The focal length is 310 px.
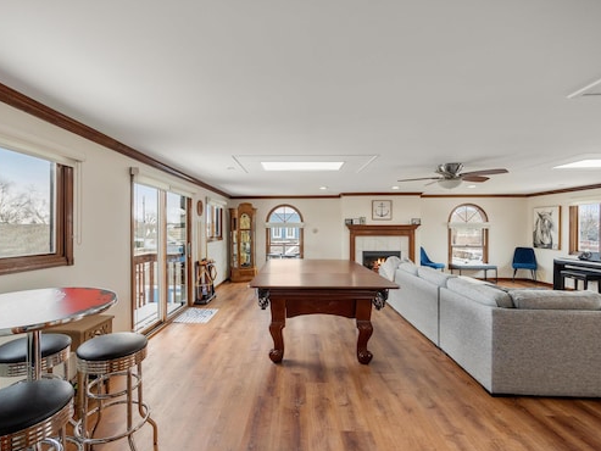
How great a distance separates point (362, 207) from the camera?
25.4 feet

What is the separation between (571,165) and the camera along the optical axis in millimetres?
4559

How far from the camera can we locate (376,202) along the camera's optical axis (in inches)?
306

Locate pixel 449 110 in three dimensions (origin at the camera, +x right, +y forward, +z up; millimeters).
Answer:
(1088, 2400, 852)

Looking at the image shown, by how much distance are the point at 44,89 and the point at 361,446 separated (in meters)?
2.95

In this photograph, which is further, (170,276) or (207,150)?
(170,276)

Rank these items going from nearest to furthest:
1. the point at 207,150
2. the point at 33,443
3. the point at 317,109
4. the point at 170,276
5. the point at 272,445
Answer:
the point at 33,443 < the point at 272,445 < the point at 317,109 < the point at 207,150 < the point at 170,276

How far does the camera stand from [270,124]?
2.64 meters

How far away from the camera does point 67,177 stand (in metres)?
2.47

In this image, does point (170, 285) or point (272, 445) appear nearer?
point (272, 445)

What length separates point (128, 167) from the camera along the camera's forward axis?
3294 mm

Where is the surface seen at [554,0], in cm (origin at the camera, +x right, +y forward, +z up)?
(97, 128, 86)

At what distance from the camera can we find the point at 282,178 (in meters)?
5.47

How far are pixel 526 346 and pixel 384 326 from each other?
6.26 ft

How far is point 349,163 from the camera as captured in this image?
4.30m

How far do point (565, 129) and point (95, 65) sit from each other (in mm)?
3664

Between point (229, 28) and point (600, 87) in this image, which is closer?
point (229, 28)

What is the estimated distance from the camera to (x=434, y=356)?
3.26 metres

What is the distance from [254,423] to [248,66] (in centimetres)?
222

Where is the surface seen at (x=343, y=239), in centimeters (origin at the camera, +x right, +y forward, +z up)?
(104, 793, -35)

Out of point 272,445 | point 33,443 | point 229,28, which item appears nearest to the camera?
point 33,443

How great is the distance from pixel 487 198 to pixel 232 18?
8.69 meters

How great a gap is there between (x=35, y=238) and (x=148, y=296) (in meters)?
2.89
